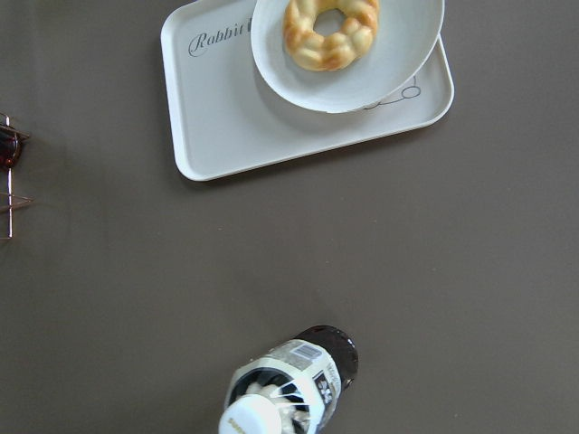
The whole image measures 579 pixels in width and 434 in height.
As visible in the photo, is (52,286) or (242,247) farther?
(52,286)

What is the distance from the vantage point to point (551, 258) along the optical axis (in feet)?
1.216

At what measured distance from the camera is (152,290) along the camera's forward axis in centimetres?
48.0

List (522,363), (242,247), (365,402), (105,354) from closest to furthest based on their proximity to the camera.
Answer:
(522,363) → (365,402) → (242,247) → (105,354)

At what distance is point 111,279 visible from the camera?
49.8 centimetres

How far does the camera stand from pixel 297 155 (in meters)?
0.443

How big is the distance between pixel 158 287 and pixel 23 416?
0.790ft

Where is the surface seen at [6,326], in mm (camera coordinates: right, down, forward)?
(-364, 143, 534)

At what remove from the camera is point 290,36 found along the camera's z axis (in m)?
0.440

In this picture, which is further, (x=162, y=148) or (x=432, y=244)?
(x=162, y=148)

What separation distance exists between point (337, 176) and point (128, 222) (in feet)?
0.847

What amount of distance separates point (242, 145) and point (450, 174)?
22.3 cm

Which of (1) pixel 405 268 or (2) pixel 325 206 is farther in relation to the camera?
(2) pixel 325 206

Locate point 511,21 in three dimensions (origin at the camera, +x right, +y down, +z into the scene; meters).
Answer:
(0.216, -0.190, 0.407)

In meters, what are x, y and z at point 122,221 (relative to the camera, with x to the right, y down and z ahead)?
(-0.203, 0.008, 0.504)

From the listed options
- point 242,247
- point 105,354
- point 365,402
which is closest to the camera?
point 365,402

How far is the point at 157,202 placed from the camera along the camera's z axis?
494 millimetres

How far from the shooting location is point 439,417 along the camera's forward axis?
379 millimetres

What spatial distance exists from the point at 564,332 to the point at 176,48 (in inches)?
20.03

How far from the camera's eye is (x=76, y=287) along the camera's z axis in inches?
20.13

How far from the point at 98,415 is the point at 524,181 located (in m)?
0.517

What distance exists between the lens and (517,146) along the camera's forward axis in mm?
391

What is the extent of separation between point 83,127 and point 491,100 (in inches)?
18.97
